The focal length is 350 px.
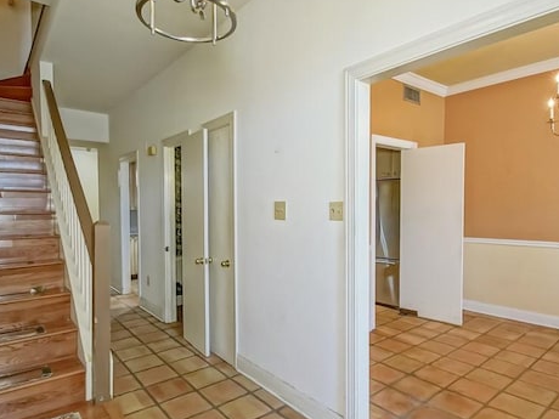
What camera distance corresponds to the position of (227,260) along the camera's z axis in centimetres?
303

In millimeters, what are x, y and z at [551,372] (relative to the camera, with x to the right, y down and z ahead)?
(2184, 1306, 2812)

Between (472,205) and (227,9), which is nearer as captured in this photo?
(227,9)

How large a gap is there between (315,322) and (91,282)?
1.48 meters

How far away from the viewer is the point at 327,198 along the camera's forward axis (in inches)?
84.8

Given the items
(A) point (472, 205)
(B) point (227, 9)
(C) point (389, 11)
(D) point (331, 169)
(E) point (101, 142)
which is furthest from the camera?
(E) point (101, 142)

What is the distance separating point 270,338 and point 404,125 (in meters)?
2.94

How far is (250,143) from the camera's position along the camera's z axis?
2.76m

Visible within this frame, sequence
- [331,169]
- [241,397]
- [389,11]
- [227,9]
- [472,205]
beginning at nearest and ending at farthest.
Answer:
[227,9], [389,11], [331,169], [241,397], [472,205]

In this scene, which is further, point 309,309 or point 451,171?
point 451,171

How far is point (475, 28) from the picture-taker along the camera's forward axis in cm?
146

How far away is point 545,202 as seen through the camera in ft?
12.9

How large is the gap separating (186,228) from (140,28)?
185 cm

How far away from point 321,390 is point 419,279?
2.40 metres

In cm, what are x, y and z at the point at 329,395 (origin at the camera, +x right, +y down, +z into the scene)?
(31, 114, 216)

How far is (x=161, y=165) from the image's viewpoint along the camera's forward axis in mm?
4133

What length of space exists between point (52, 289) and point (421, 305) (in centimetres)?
372

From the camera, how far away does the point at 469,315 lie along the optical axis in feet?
14.0

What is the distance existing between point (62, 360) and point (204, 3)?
7.73ft

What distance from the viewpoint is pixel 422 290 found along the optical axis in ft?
13.6

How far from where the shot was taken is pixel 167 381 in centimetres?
277

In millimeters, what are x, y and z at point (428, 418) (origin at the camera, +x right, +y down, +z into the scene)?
(954, 1334, 2255)
